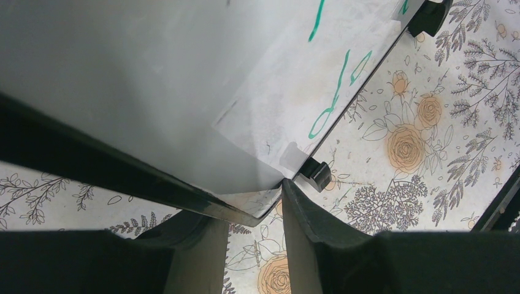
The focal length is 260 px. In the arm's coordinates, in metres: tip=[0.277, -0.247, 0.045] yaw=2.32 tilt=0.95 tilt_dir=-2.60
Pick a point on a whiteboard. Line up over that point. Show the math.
Whiteboard: pixel (205, 82)
Where the gripper would land: (257, 182)
Gap right in the image ≈ -0.037 m
Gap up in the image ≈ 0.026 m
Image right, in the arm's axes = (cos(yaw), sin(yaw)) = (cos(2.32), sin(2.32)) = (-0.681, 0.732)
Image up, in the arm's axes = (-sin(yaw), cos(yaw)) = (-0.732, -0.681)
Move = gap right × image right + gap up × image up = -0.037 × (-0.681, 0.732) + 0.026 × (-0.732, -0.681) = (0.006, -0.045) m
Target = tip + move = (0.277, -0.247) + (0.006, -0.045) = (0.283, -0.292) m
Length of the move = √(0.006² + (-0.045)²) = 0.045 m
Lined up before the move (within 0.02 m)? 0.045 ≥ 0.02, so no
